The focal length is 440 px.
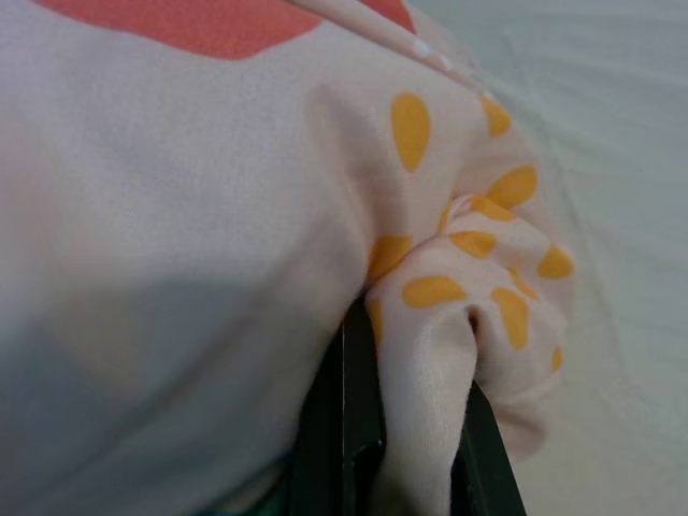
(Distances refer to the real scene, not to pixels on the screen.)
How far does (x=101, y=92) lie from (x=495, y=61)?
0.438 m

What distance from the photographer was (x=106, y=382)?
62 millimetres

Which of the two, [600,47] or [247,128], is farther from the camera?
[600,47]

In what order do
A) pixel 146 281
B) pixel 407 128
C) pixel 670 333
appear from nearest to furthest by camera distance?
pixel 146 281, pixel 407 128, pixel 670 333

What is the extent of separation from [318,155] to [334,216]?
1.0cm

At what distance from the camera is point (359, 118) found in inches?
2.93

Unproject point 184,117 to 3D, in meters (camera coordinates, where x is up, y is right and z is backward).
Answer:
(0.020, -0.023, -0.063)

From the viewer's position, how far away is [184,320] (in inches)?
2.46

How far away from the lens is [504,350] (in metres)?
0.080

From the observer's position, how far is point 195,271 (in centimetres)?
6.1

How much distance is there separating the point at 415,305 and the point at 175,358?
0.038m

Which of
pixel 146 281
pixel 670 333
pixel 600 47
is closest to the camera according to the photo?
pixel 146 281

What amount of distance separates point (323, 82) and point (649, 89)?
381mm

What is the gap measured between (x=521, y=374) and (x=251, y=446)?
5.3 cm

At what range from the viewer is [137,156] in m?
0.061

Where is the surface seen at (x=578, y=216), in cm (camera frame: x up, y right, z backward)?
(2.4, 14.7, -27.1)

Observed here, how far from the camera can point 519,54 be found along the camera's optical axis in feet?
1.392

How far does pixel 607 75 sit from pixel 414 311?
1.316 ft

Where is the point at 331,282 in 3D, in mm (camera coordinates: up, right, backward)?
(-5, -2, -76)

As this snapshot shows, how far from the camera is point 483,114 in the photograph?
10.1 centimetres

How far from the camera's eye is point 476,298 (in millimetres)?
77

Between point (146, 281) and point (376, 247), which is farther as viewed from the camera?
point (376, 247)

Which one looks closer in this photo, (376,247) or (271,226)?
(271,226)
